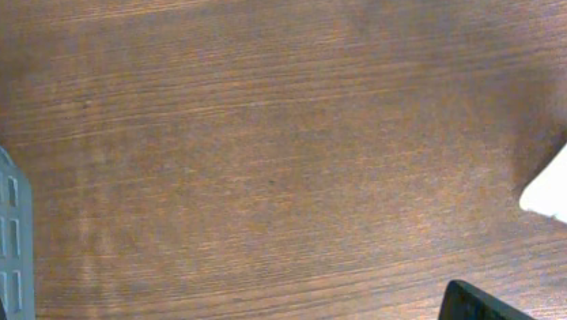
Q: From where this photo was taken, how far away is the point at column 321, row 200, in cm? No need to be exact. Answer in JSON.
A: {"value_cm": 36}
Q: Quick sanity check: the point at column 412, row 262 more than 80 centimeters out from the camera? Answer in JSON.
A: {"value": false}
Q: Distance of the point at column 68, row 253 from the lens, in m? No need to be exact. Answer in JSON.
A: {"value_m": 0.35}
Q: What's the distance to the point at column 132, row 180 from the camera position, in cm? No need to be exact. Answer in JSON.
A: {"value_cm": 36}
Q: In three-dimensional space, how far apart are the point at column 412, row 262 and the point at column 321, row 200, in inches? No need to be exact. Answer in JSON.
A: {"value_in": 3}
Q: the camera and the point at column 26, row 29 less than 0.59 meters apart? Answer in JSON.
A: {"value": true}
